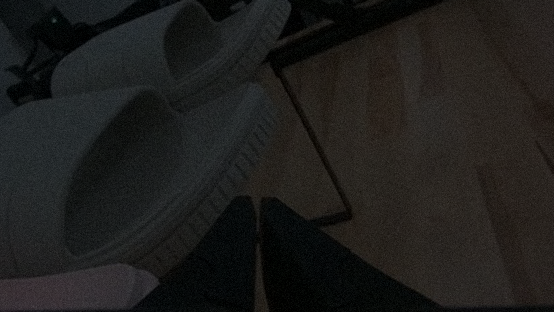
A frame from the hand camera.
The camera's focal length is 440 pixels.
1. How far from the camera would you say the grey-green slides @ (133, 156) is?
About 20.8 cm.
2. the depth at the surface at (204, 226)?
About 16.6 cm.
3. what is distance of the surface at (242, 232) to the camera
About 8.2 cm.
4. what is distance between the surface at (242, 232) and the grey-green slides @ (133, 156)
About 14.2 cm.
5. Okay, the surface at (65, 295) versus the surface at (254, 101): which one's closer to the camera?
The surface at (65, 295).
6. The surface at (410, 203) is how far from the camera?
About 35.5 cm.
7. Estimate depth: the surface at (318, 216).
About 39.5 cm.
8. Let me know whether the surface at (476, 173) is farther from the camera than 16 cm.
Yes.
